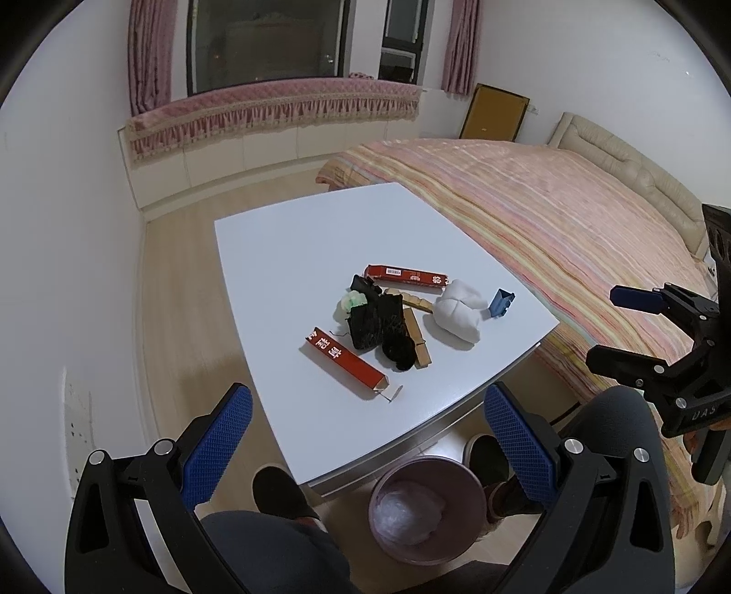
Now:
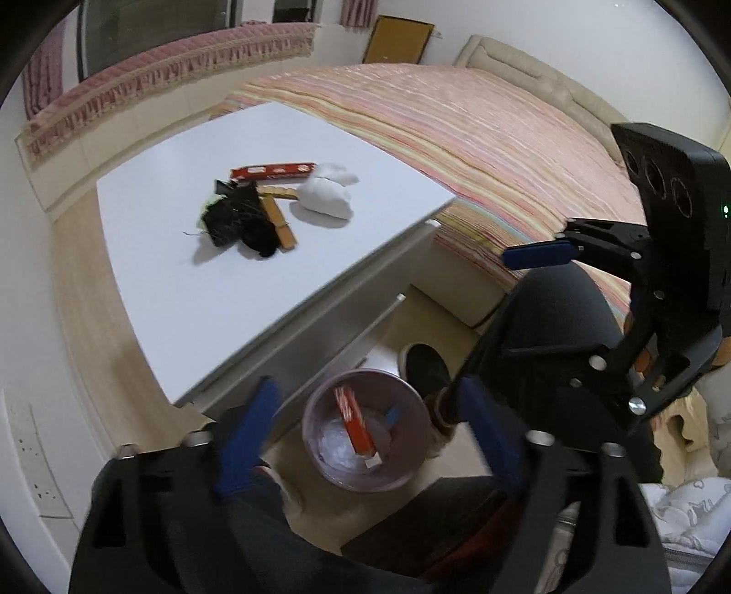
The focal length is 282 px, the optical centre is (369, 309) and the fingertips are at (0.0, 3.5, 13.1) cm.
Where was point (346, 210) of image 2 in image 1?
[475, 337]
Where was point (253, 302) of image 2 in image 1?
[388, 412]
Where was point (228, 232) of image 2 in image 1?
[372, 340]
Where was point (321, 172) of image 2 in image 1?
[456, 294]
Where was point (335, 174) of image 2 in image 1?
[469, 298]
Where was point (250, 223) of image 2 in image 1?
[393, 338]
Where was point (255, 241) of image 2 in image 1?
[396, 356]
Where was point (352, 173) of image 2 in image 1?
[484, 300]
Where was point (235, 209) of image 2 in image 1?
[380, 319]
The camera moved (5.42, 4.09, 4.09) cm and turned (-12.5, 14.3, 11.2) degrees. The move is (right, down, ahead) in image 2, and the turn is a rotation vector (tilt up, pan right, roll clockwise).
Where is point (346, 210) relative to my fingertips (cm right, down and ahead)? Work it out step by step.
Same point in image 1: (475, 337)
Lens distortion: too large to triangulate
Estimated depth: about 23.3 cm
Right of the camera: about -2.0 cm
Down from the camera: about -8.6 cm
Offset = (right, down, depth) - fingertips = (-2.0, -8.6, 23.3) - (0.0, 3.5, 13.1) = (-2.0, -12.1, 10.2) cm
If I closed now, would that point be between the fingertips? no
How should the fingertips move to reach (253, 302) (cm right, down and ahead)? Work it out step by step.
Same point in image 1: (388, 412)
Lens distortion: too large to triangulate
Estimated depth: about 19.1 cm
Right of the camera: about -8.4 cm
Down from the camera: about -0.6 cm
Offset = (right, down, depth) - fingertips = (-8.4, -0.6, 19.1) - (0.0, 3.5, 13.1) = (-8.4, -4.1, 6.0) cm
If I closed now, would that point be between the fingertips? no
